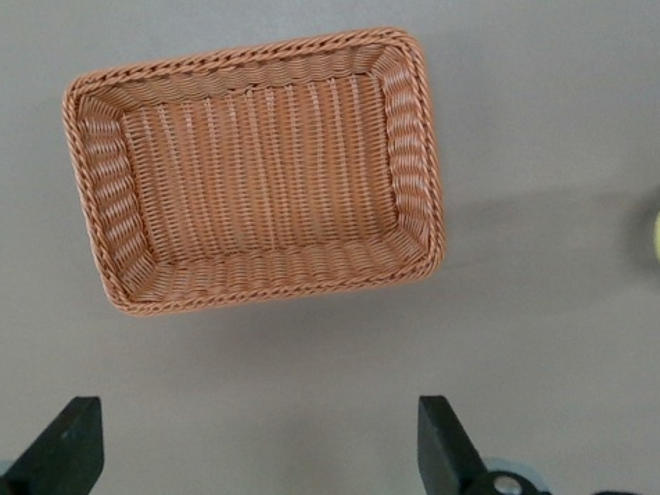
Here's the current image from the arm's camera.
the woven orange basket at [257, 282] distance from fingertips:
39.2 cm
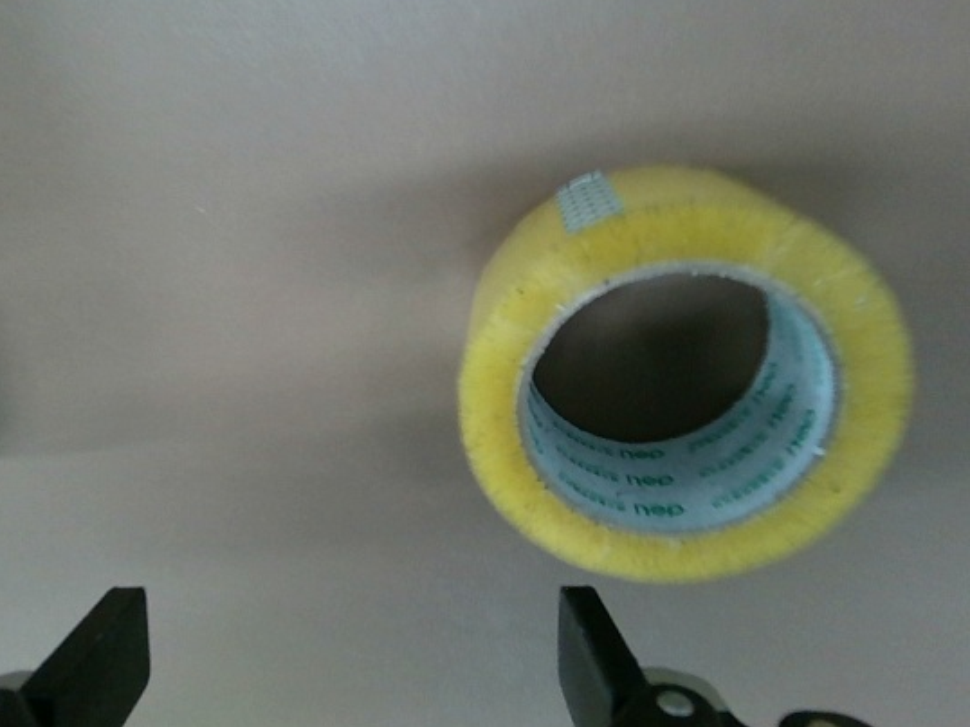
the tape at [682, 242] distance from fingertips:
11.2 cm
